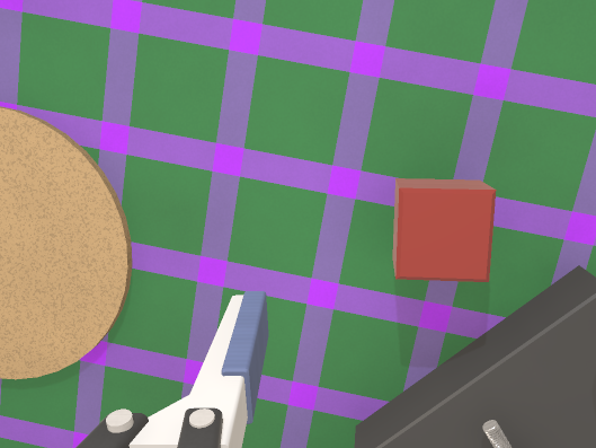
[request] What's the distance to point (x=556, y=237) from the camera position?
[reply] Estimated at 18.4 centimetres.
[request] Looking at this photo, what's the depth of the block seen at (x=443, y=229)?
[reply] Its depth is about 16.1 centimetres.
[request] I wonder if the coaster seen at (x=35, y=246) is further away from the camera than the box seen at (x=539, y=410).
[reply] Yes
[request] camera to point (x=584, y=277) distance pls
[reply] Roughly 17.5 centimetres.
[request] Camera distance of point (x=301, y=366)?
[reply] The depth is 20.5 centimetres.
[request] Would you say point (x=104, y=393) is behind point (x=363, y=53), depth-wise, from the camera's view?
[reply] Yes
